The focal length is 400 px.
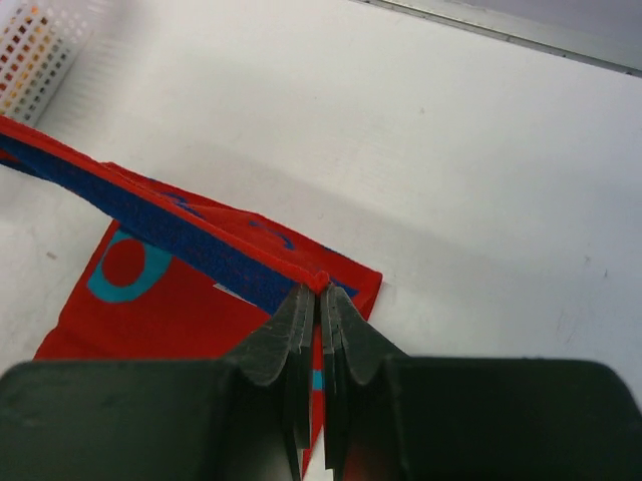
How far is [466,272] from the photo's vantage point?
0.31 m

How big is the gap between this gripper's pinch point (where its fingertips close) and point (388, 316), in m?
0.18

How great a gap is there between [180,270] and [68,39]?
0.28 meters

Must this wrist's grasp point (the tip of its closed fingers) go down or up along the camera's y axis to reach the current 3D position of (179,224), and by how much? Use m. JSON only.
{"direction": "up", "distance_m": 0.025}

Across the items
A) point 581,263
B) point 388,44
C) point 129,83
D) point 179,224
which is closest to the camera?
point 179,224

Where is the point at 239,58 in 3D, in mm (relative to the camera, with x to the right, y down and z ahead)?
(-81, -183, 397)

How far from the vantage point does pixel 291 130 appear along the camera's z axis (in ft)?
1.21

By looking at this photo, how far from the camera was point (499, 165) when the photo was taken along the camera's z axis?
33.1 cm

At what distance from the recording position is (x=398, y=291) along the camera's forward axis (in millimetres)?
318

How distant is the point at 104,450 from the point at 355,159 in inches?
13.32

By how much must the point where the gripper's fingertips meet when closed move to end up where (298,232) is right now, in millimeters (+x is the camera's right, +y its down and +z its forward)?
(-15, -24, 193)

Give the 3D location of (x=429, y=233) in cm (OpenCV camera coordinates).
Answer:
(9.1, -0.4, 32.5)

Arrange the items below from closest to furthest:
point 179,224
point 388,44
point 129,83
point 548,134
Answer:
point 179,224 < point 548,134 < point 388,44 < point 129,83

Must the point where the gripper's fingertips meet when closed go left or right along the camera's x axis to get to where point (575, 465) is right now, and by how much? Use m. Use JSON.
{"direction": "right", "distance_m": 0.021}

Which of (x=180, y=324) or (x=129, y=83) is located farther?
(x=129, y=83)

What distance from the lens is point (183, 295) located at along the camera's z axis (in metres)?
0.34

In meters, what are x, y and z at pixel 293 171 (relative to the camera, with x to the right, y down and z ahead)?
(-0.023, -0.061, 0.357)

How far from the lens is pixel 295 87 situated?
37.9 cm

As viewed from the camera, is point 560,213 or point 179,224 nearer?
point 179,224

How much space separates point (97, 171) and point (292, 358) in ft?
0.52

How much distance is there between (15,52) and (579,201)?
19.86 inches

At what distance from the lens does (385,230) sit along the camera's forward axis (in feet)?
1.09

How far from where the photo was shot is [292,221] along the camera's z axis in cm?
34.5

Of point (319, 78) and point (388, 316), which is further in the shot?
point (319, 78)

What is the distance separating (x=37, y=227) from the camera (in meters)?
0.38

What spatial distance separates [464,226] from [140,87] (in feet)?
1.14

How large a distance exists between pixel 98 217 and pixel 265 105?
192mm
